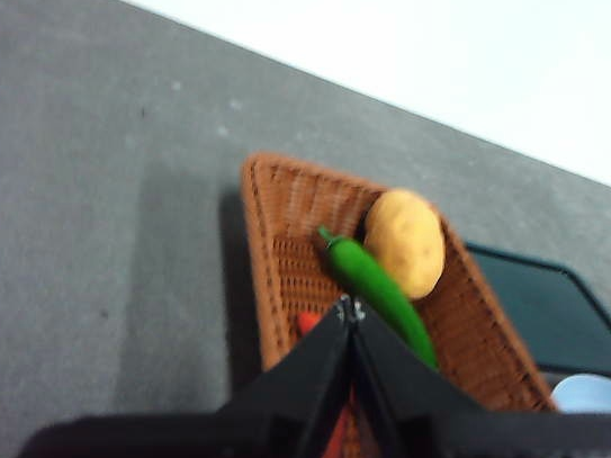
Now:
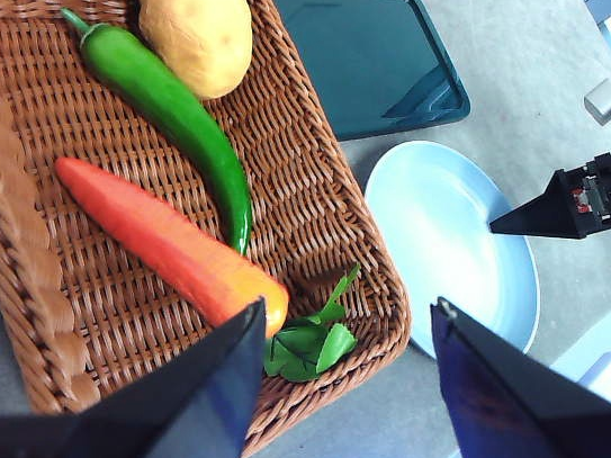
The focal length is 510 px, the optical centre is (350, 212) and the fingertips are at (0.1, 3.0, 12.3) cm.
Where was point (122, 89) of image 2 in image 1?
[347, 279]
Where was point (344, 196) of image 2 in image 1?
[528, 384]
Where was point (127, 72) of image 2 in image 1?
[354, 266]
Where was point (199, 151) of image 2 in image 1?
[399, 326]
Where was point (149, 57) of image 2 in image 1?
[370, 259]
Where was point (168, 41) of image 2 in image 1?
[384, 250]
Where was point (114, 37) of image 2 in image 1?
[349, 244]
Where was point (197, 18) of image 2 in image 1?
[407, 233]
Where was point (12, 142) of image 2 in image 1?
[280, 303]
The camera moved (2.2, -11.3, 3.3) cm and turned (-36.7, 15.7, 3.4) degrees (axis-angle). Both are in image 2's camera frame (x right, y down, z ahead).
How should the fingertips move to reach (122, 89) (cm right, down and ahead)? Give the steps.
Same point in image 1: (347, 279)
Lens distortion: small
Corrected for the turn = (347, 279) rotated by (36.7, -15.7, -3.4) degrees = (181, -75)
Disparity in y = -75 - 89 = -164 px
Pixels from centre = -75 - 212 = -287 px
Depth = (focal length * move down - pixels from centre * move ahead) / disparity = (510 * (-11.3) - (-287) * 3.3) / (-164) = (-5763 - (-947.1)) / (-164) = -4815.9 / (-164) = 29.4 cm
Right of the camera = (x - centre x) * depth / focal length = (122 - 350) * 29.4 / 510 = -13.1 cm
Down from the camera = (y - centre y) * depth / focal length = (89 - 212) * 29.4 / 510 = -7.1 cm
From the fingertips = (right, down, depth) - fingertips = (-13.1, -7.1, 29.4) - (0.1, 3.0, 12.3) = (-13.2, -10.1, 17.1) cm
Is that point where the fingertips would close? no
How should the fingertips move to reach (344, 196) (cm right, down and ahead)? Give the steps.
Same point in image 1: (528, 384)
Lens distortion: small
Corrected for the turn = (528, 384) rotated by (36.7, -15.7, -3.4) degrees = (377, 37)
Disparity in y = 37 - 196 = -159 px
Pixels from centre = 37 - 212 = -175 px
Depth = (focal length * move down - pixels from centre * move ahead) / disparity = (510 * (-11.3) - (-175) * 3.3) / (-159) = (-5763 - (-577.5)) / (-159) = -5185.5 / (-159) = 32.6 cm
Right of the camera = (x - centre x) * depth / focal length = (344 - 350) * 32.6 / 510 = -0.4 cm
Down from the camera = (y - centre y) * depth / focal length = (196 - 212) * 32.6 / 510 = -1.0 cm
From the fingertips = (right, down, depth) - fingertips = (-0.4, -1.0, 32.6) - (0.1, 3.0, 12.3) = (-0.5, -4.0, 20.3) cm
Is that point where the fingertips would close? no
